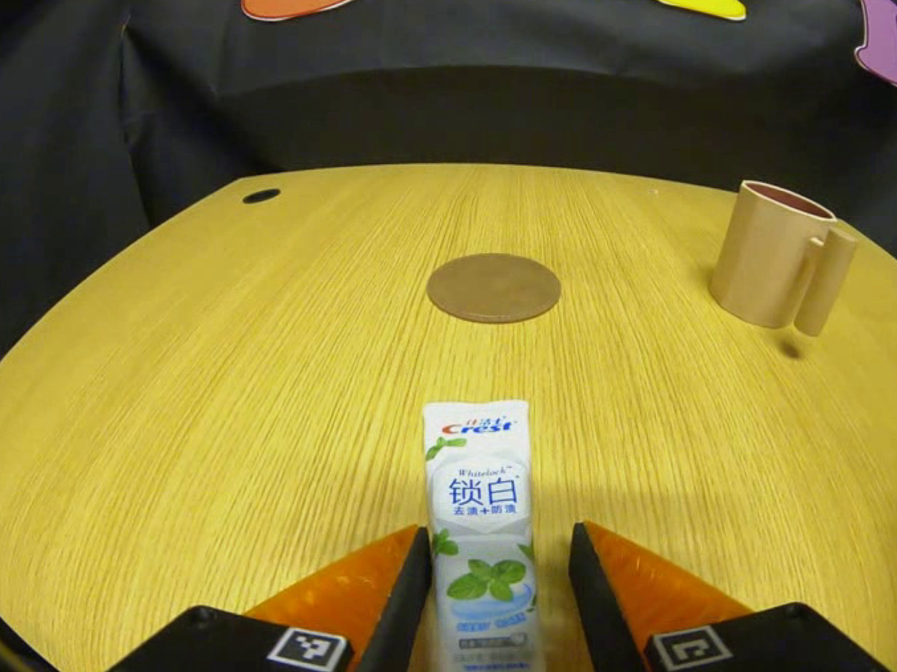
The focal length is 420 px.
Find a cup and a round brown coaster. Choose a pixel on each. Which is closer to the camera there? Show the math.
Cup: at (767, 255), depth ≈ 24.3 cm
Round brown coaster: at (493, 286), depth ≈ 29.7 cm
Compare the depths: 24.3 < 29.7
Closer: cup
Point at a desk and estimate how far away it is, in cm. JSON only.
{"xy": [192, 407], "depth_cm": 19.2}
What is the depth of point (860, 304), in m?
0.325
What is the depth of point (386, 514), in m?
0.158
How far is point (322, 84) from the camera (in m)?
0.443
